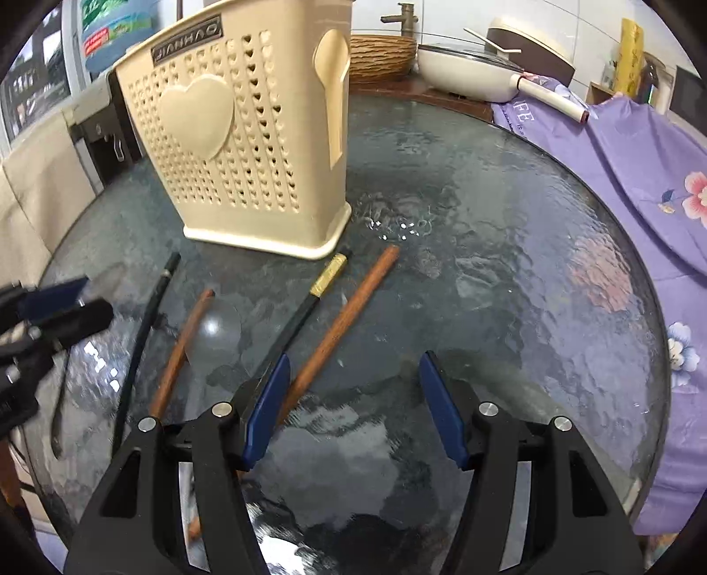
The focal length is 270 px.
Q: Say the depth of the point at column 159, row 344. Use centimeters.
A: Looks like 13.5cm.
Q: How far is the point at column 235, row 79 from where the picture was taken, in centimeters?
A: Looks like 8.6cm.
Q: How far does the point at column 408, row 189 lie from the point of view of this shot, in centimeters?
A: It's about 22.7cm away.
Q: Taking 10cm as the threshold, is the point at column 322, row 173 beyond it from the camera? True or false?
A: true
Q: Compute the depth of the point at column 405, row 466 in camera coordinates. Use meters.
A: I'd estimate 0.099m.
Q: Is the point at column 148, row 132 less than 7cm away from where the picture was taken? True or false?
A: false
